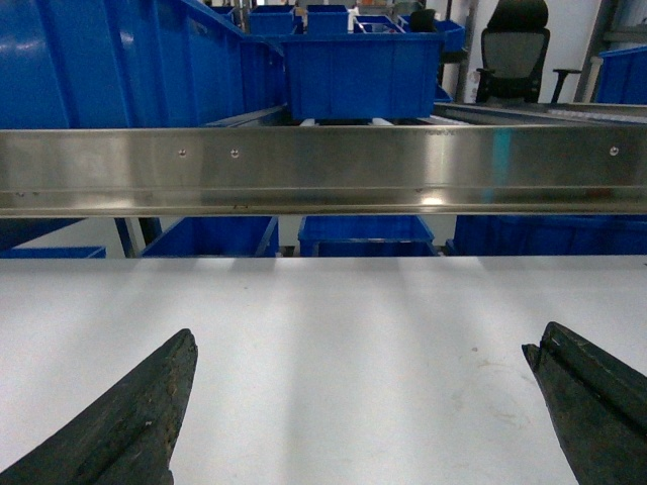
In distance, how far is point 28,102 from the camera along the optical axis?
17.20 inches

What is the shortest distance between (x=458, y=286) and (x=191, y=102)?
0.420m

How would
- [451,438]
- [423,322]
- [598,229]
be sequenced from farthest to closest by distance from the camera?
[598,229] → [423,322] → [451,438]

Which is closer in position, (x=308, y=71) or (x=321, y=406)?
(x=321, y=406)

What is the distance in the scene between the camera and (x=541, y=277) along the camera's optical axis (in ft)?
1.678

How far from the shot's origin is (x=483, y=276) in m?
0.514

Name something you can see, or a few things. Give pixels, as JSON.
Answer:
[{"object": "office chair", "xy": [514, 57]}]

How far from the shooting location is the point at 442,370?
0.377 metres

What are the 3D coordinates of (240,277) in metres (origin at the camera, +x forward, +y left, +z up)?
(0.512, 0.115, -0.032)

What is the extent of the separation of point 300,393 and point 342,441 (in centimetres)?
5.8

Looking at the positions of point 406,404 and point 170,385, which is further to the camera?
point 406,404

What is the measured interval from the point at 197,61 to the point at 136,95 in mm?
173

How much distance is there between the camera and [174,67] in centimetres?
49.0

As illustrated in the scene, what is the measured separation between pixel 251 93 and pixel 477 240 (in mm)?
611

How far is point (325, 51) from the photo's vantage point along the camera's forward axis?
869 millimetres

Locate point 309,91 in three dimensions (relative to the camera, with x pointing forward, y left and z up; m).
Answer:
(0.905, 0.051, 0.355)

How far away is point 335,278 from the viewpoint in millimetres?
509

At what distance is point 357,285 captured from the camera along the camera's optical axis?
0.496 metres
